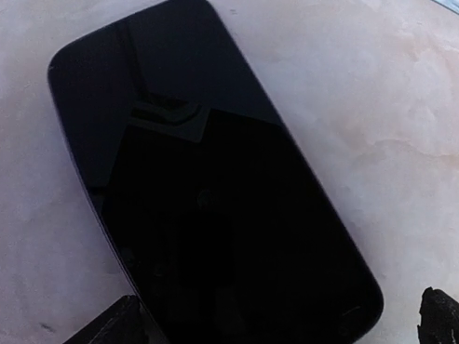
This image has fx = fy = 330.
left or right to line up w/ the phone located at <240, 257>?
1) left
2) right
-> 1
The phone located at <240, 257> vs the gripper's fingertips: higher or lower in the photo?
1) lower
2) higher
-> 2
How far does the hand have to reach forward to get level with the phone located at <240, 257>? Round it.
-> 1 cm
